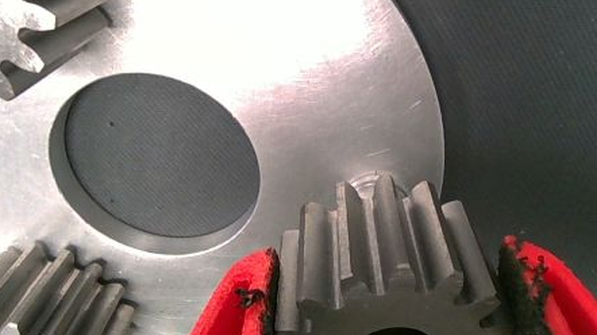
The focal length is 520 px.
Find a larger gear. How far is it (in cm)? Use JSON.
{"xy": [391, 316], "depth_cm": 8.2}
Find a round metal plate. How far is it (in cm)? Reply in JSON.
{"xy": [245, 4], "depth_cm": 10.5}
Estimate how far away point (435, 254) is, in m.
0.08
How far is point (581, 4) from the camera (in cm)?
11.3
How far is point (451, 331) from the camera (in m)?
0.09
